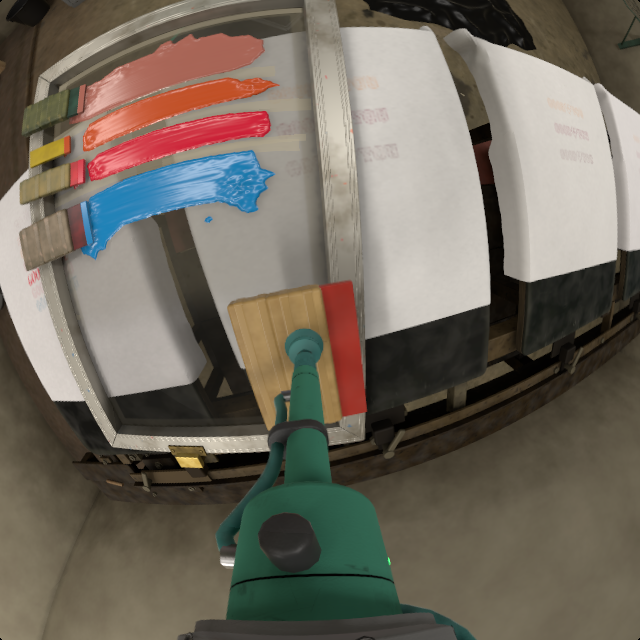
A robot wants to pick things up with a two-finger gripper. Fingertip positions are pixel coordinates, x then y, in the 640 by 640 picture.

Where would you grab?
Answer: [[58, 206], [67, 263]]

